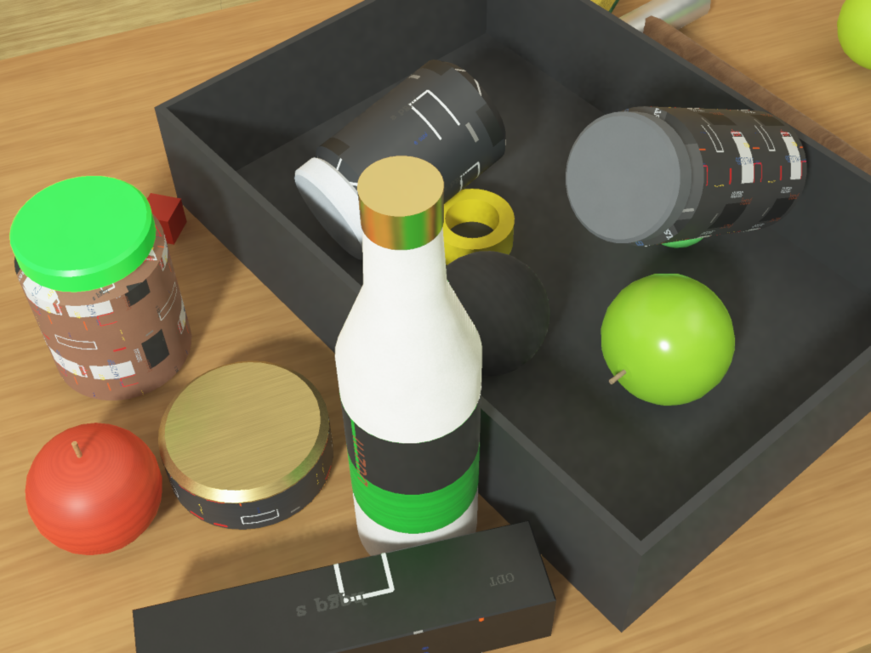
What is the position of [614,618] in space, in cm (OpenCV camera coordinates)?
(8.3, 13.6, 54.3)

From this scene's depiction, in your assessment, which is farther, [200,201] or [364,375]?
[200,201]

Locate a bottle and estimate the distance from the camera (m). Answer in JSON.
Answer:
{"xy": [409, 369], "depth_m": 0.448}

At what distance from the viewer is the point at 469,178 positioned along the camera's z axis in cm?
67.1

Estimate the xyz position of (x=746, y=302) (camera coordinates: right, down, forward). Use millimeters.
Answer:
(178, -14, 667)

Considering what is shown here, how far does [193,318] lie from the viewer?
66.9cm

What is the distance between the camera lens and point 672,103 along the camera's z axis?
71.4 cm

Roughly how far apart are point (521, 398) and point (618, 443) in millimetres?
57

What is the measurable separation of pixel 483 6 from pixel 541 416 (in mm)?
329

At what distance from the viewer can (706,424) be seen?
61.5 cm

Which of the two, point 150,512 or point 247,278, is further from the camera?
point 247,278

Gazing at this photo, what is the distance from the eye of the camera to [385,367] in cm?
45.0

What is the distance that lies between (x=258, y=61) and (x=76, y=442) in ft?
0.897

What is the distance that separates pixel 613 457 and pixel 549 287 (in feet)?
0.391

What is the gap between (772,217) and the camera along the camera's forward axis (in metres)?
0.621

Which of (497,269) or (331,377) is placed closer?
(497,269)

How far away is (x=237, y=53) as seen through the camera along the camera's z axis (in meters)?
0.821

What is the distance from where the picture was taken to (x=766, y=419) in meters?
0.616
